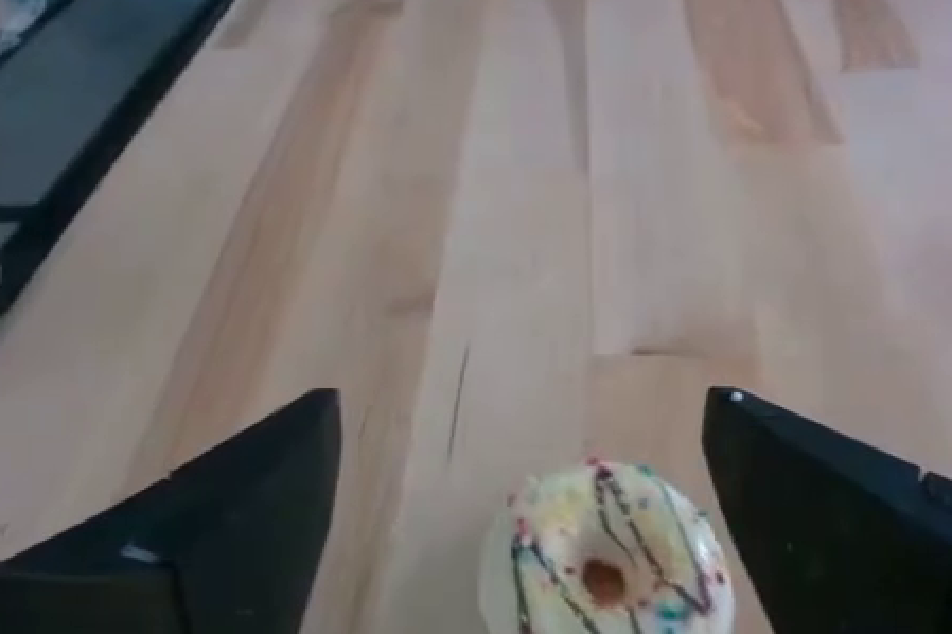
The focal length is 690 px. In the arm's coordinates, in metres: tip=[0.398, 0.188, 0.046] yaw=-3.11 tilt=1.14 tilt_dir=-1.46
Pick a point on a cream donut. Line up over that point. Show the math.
Cream donut: pixel (607, 601)
Where the gripper would land: (557, 533)
Error right in the image ≈ 0.009 m
Error up in the image ≈ -0.013 m
Image right, in the arm's axes = (cos(yaw), sin(yaw)) = (cos(-3.11), sin(-3.11)) = (-1.000, -0.032)
Image up, in the arm's axes = (-sin(yaw), cos(yaw)) = (0.032, -1.000)
Move = error right × image right + error up × image up = 0.009 × (-1.000, -0.032) + (-0.013) × (0.032, -1.000) = (-0.009, 0.013) m
Target = tip + move = (0.398, 0.188) + (-0.009, 0.013) = (0.389, 0.201) m
Distance to move = √((-0.009)² + 0.013²) = 0.016 m
Lined up to begin with (within 0.02 m)? 0.016 < 0.02, so yes
